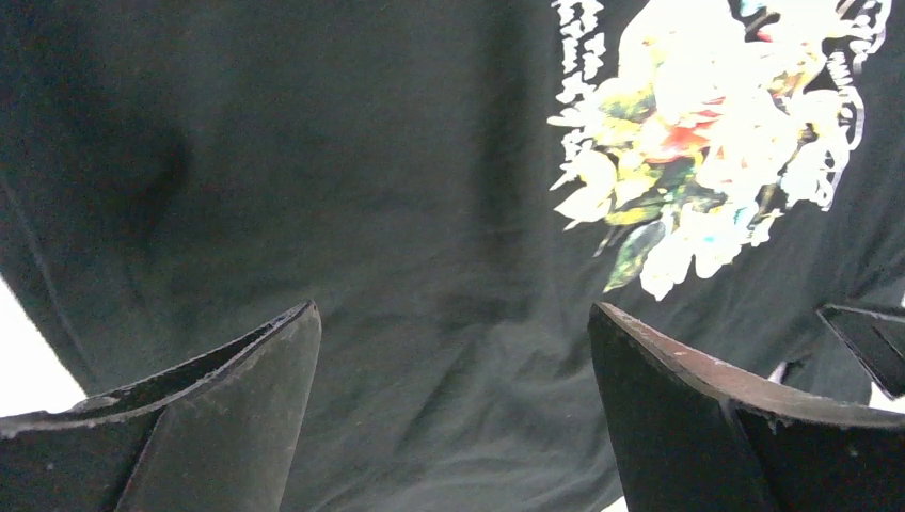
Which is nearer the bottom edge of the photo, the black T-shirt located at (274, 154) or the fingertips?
the fingertips
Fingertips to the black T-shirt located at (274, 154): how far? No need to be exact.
approx. 8 cm
